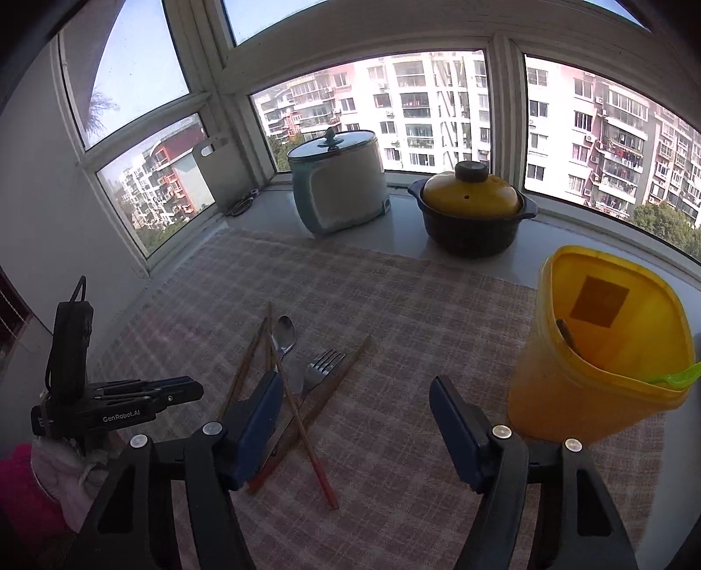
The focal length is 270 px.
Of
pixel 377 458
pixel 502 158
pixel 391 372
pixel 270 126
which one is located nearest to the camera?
pixel 377 458

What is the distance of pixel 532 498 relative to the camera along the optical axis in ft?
0.496

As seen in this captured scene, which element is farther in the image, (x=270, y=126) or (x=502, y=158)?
(x=270, y=126)

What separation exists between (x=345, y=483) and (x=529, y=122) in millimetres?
600

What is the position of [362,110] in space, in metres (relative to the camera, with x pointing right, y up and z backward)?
(0.021, 0.434, -0.489)

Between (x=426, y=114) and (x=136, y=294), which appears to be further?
(x=136, y=294)

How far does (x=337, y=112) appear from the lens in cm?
52.0

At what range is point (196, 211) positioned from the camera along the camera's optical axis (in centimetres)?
68.0

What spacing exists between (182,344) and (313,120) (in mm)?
595

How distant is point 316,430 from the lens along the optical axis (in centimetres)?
24.9

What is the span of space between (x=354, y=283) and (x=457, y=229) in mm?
160

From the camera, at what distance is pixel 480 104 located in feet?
1.159

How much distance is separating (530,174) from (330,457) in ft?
1.871

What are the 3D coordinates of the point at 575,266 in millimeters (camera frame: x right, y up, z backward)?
(174, 31, -157)

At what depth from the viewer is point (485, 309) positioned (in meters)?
0.301

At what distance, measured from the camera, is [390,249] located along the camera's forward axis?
417mm

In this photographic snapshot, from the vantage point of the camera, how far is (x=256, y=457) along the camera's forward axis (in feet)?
0.249
